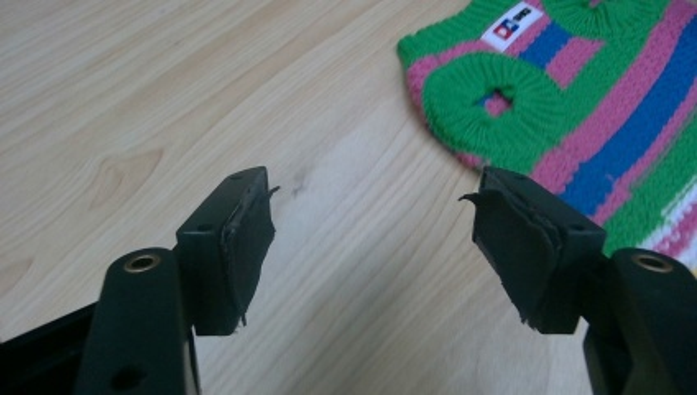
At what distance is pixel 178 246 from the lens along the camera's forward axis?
0.236ft

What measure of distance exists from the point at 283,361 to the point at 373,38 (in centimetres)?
16.7

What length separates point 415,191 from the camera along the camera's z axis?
0.155 m

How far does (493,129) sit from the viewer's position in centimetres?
16.1

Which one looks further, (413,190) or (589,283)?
(413,190)

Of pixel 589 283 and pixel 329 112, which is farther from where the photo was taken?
pixel 329 112

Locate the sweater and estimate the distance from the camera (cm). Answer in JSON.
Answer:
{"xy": [576, 124], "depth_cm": 16.2}

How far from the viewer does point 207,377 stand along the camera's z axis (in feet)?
0.413

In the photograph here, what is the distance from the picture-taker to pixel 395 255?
0.143 meters

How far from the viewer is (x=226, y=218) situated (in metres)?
0.076

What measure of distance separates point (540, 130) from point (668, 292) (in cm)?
11.5

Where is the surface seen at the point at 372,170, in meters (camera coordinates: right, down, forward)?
(0.011, -0.012, 0.160)

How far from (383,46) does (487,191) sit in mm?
125

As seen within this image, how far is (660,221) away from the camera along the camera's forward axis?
142mm

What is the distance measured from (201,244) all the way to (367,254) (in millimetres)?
82

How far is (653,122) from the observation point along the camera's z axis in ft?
0.529

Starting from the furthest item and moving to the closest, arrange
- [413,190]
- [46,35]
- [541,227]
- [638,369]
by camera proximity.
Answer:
[46,35]
[413,190]
[541,227]
[638,369]

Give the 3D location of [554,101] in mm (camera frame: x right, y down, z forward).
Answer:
(97, -46, 167)
